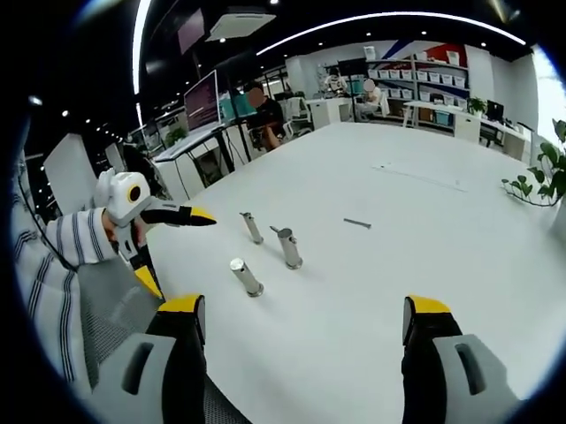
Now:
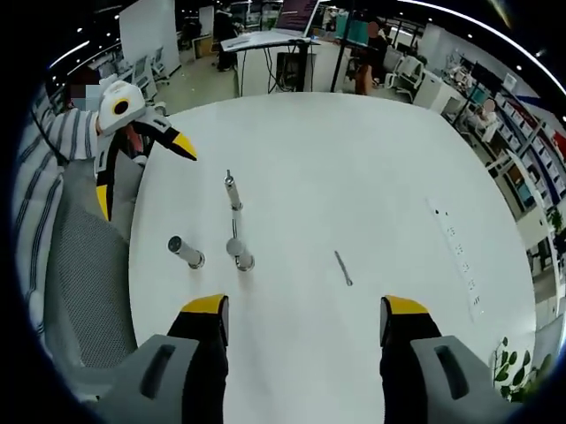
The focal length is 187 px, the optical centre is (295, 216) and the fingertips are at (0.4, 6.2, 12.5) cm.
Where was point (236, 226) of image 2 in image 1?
[268, 251]
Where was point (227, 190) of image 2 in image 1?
[247, 223]
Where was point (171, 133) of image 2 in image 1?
[185, 210]
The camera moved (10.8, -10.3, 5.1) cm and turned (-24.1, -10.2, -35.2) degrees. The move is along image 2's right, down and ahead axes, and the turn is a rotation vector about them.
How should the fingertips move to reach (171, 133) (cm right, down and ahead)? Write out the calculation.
Same point in image 1: (185, 210)
Lens distortion: too large to triangulate
Depth by eye ≈ 20.7 cm
Right of the camera ≈ -17.9 cm
Down from the camera ≈ -11.9 cm
From the fingertips = (right, down, depth) − fingertips = (-17.9, -11.9, 20.7) − (0.4, 6.2, 12.5) = (-18.3, -18.1, 8.2) cm
Between the fingers? no
